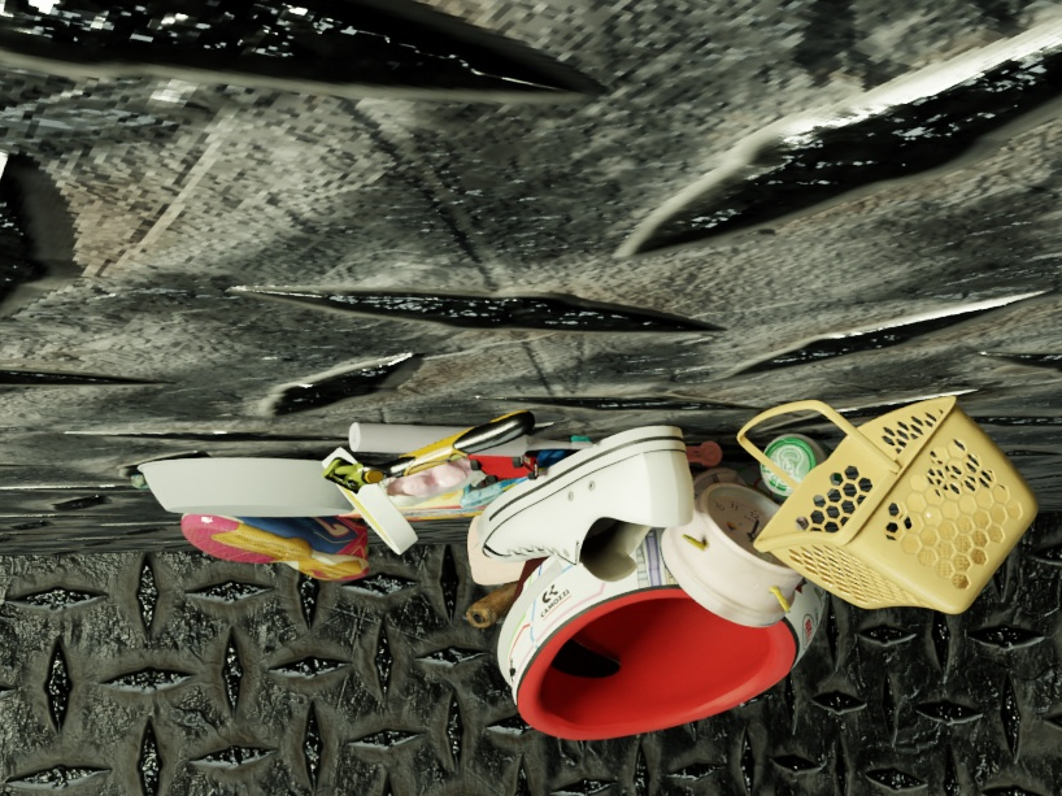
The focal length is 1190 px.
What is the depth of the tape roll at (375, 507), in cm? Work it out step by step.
Edge pixels: (330, 454), (411, 546)
True size across the line of sight ≈ 9.5 cm
Size in the image = √((411 − 330)² + (546 − 454)²) = 123 px
Distance from the camera = focal length × true size / size in the image = 1190 × 9.5 / 123 = 91.9 cm
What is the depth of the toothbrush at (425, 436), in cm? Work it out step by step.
Edge pixels: (347, 437), (585, 448)
True size across the line of sight ≈ 16.7 cm
Size in the image = √((585 − 347)² + (448 − 437)²) = 238 px
Distance from the camera = focal length × true size / size in the image = 1190 × 16.7 / 238 = 83.5 cm
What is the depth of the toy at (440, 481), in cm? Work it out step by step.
Edge pixels: (388, 496), (473, 468)
True size across the line of sight ≈ 7.0 cm
Size in the image = √((473 − 388)² + (496 − 468)²) = 89 px
Distance from the camera = focal length × true size / size in the image = 1190 × 7.0 / 89 = 93.6 cm
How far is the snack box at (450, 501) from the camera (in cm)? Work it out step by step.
Edge pixels: (404, 516), (523, 479)
True size across the line of sight ≈ 12.4 cm
Size in the image = √((523 − 404)² + (516 − 479)²) = 125 px
Distance from the camera = focal length × true size / size in the image = 1190 × 12.4 / 125 = 118.0 cm
